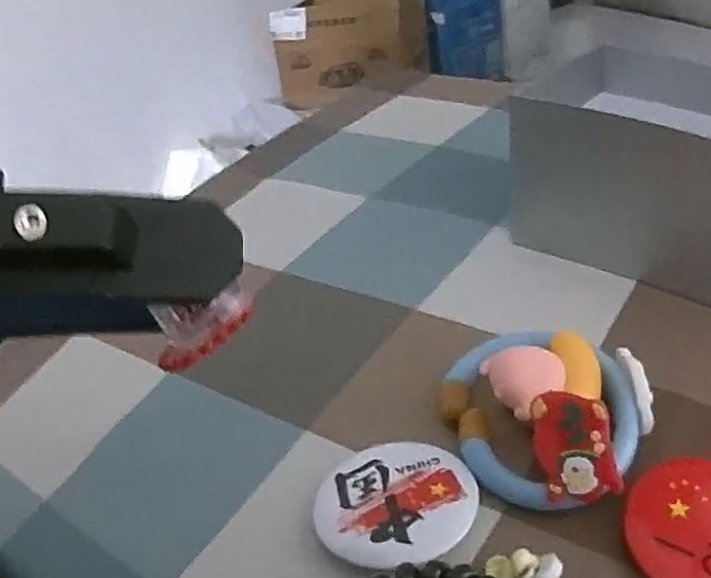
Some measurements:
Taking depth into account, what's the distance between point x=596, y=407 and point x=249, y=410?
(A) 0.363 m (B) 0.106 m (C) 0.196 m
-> (B)
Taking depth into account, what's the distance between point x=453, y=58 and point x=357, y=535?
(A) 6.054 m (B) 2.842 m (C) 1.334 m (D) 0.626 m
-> (C)
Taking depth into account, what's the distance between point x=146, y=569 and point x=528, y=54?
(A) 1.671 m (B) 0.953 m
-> (A)
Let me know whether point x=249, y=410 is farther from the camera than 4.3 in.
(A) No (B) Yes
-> (B)
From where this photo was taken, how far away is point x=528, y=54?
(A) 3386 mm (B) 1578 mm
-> (B)
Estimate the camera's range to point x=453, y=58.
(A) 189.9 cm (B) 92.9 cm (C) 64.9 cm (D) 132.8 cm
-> (D)
